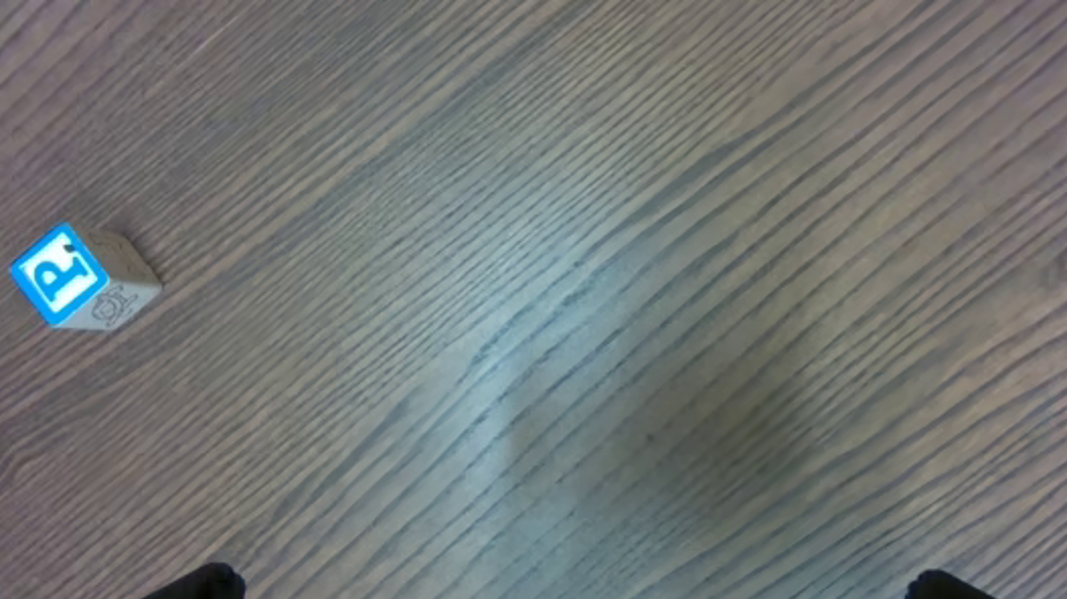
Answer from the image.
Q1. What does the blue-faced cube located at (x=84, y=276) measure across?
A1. To fit around the blue-faced cube located at (x=84, y=276), the fingers should spread 1.7 inches.

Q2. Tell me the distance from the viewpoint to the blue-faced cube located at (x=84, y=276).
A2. As far as I can tell, the blue-faced cube located at (x=84, y=276) is 9.8 inches from the camera.

